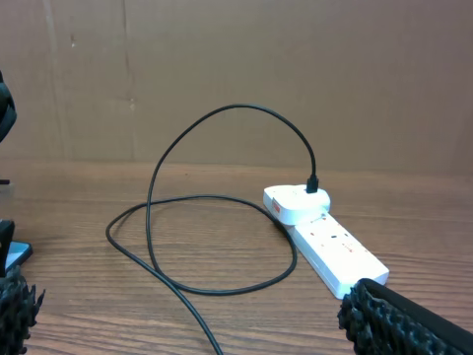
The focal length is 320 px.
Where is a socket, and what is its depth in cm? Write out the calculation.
Location: (328, 237)
Edges: (302, 254), (339, 225)
Size in the image = √((339 - 302)² + (254 - 225)²) = 47 px
Physical size ≈ 5.9 cm
Depth = focal length × physical size / size in the image = 320 × 5.9 / 47 = 40.2 cm
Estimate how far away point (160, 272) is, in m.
0.357
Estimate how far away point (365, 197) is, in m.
0.509
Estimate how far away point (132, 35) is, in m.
0.552
